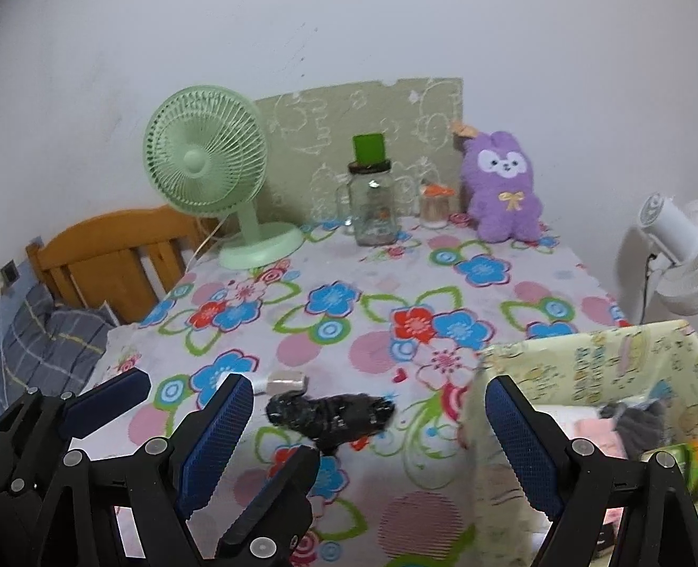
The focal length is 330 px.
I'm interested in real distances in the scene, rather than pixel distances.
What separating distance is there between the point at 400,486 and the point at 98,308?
3.745 ft

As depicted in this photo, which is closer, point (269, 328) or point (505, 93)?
point (269, 328)

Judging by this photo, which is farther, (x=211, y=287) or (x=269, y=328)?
(x=211, y=287)

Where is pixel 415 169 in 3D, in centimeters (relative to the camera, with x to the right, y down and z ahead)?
(12.9, -22.7, 61.3)

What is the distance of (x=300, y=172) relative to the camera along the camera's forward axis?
64.4 cm

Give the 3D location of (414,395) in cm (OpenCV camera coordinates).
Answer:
(5.9, 10.2, 28.3)

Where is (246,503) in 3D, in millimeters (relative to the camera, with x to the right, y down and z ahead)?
(-85, 174, 208)

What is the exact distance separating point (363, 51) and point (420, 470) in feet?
2.117

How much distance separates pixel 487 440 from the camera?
0.157 m

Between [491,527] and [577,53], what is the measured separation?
0.771 metres

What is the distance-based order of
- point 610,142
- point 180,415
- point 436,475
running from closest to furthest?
point 436,475, point 180,415, point 610,142

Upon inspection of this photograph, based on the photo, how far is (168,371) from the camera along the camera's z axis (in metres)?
0.351

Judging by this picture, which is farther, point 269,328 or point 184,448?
point 269,328

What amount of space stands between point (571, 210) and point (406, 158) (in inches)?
15.55

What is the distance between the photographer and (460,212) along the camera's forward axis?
64.1 cm

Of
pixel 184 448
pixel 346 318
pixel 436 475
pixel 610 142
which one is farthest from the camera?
pixel 610 142

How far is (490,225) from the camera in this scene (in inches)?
19.61

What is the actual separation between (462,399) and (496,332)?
103mm

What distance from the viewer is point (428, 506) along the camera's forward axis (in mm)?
190

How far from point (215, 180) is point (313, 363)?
0.302m

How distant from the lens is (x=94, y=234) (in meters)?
0.737

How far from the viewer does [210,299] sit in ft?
1.585

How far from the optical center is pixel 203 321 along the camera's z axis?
0.435 m
